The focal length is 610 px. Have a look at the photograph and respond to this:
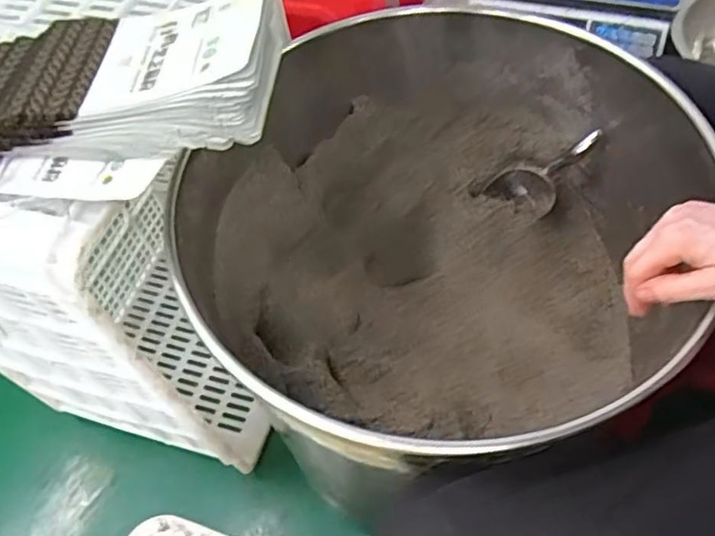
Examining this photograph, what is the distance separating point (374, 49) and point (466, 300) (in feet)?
1.112

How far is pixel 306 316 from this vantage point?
0.737m

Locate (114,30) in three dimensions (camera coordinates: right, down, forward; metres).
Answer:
(-0.225, -0.221, 0.571)

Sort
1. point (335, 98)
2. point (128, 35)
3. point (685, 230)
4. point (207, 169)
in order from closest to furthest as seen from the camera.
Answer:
point (685, 230)
point (128, 35)
point (207, 169)
point (335, 98)

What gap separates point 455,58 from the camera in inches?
29.96

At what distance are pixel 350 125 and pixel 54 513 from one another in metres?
0.731

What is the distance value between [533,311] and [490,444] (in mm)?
412

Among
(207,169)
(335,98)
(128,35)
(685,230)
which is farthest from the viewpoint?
(335,98)

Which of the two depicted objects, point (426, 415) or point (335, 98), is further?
point (335, 98)

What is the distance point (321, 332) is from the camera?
0.744 meters

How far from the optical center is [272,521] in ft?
3.052

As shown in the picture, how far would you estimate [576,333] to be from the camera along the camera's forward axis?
0.816m

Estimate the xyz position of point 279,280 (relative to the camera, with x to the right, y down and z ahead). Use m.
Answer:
(-0.092, 0.014, 0.727)

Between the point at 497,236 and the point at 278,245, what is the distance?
301mm

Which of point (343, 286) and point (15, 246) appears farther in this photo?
point (343, 286)

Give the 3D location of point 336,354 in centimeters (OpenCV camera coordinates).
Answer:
(-2.5, 10.5, 74.8)

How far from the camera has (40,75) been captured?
21.11 inches

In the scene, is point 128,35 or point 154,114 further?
point 128,35

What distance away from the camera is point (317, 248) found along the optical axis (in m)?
0.775

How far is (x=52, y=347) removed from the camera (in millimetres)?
670

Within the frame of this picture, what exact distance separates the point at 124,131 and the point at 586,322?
2.030ft

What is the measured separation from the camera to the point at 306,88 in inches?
29.25

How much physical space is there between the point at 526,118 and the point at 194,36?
454mm
